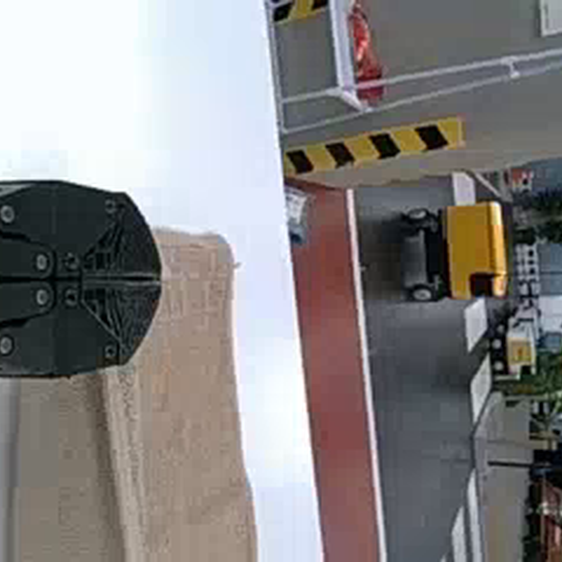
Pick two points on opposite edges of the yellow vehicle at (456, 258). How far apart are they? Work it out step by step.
Real size ≈ 72.7 cm
Endpoints: (453, 206), (459, 299)
Size in the image = sqrt((459 - 453)^2 + (299 - 206)^2) = 93 px
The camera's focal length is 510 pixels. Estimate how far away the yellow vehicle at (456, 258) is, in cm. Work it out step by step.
Depth = focal length * real size / size in the image = 510 * 72.7 / 93 = 398.7 cm
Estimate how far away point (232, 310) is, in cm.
47.4
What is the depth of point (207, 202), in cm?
45.9
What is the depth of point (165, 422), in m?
0.377
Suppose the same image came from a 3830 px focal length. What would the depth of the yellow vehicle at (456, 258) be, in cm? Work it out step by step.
Depth = focal length * real size / size in the image = 3830 * 72.7 / 93 = 2994.0 cm
